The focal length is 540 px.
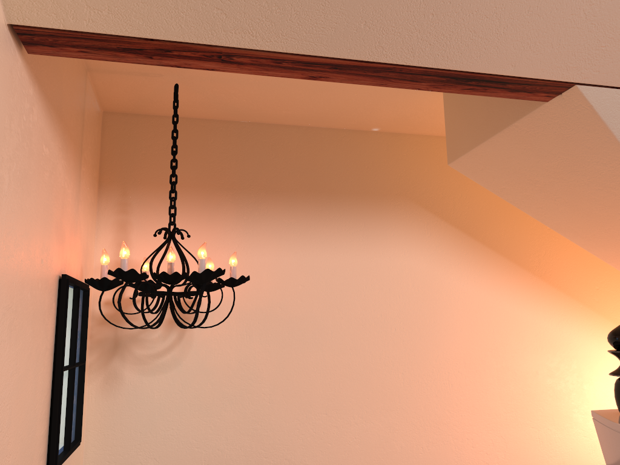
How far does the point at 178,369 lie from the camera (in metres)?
2.47

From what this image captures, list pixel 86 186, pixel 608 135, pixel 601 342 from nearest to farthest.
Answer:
pixel 608 135 < pixel 86 186 < pixel 601 342

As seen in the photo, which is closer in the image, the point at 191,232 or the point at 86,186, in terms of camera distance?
the point at 86,186

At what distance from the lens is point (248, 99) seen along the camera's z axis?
2496mm

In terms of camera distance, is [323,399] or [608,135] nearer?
[608,135]

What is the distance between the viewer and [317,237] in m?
2.71

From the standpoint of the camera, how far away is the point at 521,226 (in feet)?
9.82

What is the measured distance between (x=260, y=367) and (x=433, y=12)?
175cm

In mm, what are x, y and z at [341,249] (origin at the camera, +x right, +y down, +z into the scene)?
(162, -21, 2731)

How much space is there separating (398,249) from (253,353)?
0.92 meters

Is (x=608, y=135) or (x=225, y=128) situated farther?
(x=225, y=128)

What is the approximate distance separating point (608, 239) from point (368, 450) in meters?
1.45

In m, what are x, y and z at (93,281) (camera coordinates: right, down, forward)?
(-0.80, 0.10, 1.99)

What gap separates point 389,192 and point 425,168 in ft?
0.87

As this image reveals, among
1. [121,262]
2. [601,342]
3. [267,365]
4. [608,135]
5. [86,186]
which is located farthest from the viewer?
[601,342]

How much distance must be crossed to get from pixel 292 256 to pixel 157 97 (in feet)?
3.19

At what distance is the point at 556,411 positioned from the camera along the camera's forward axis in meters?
2.87

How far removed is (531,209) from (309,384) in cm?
130

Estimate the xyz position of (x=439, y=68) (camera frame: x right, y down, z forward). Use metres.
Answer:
(0.36, -0.51, 1.49)

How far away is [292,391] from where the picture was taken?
2.57 m

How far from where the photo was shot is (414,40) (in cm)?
141

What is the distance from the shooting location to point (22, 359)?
1.42m

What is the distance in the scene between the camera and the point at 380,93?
2452mm
